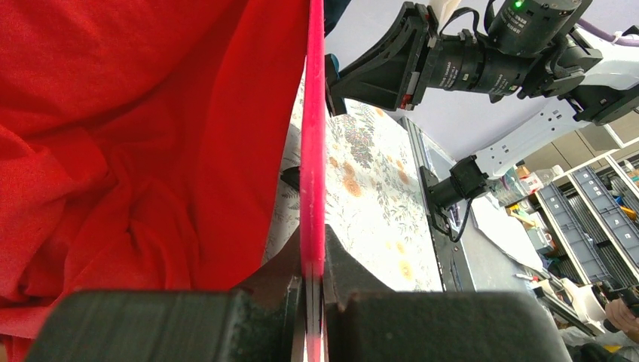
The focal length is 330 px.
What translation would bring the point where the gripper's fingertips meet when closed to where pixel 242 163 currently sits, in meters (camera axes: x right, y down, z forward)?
(-0.058, -0.035, 0.103)

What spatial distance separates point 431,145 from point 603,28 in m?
0.494

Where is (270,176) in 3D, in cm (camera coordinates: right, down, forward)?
(-4.0, -0.6, 25.9)

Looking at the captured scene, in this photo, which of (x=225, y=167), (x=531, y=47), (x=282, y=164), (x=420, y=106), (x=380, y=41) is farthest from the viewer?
(x=420, y=106)

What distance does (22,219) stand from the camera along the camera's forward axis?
154mm

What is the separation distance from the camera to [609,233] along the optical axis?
3466 mm

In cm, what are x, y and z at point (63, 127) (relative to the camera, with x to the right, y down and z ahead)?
(-17.4, -3.8, 21.7)

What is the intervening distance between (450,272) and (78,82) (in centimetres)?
67.3

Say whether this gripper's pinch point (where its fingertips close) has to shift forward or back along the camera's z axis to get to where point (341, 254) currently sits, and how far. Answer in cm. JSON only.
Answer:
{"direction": "back", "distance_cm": 4.7}

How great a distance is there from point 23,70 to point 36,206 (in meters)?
0.079

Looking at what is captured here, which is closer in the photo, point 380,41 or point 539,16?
point 539,16

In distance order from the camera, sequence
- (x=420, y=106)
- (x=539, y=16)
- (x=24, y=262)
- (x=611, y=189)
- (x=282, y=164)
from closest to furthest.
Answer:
(x=24, y=262)
(x=539, y=16)
(x=282, y=164)
(x=420, y=106)
(x=611, y=189)

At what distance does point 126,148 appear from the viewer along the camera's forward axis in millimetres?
255

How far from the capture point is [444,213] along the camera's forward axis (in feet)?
2.513

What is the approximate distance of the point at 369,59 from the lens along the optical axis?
374 millimetres

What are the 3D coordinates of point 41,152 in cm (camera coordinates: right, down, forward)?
(-14.6, -1.6, 16.7)

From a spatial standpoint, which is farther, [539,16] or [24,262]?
[539,16]

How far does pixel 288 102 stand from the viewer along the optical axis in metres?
0.237

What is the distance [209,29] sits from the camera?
9.29 inches

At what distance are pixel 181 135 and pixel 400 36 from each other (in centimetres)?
23.5

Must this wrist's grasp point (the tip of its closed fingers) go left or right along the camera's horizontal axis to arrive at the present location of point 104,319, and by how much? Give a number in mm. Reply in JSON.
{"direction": "left", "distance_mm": 18}

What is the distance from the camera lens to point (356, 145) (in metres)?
0.685

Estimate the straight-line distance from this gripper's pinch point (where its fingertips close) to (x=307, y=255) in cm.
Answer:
5.9

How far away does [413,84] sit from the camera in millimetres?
359

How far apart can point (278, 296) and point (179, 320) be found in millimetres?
40

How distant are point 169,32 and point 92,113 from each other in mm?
77
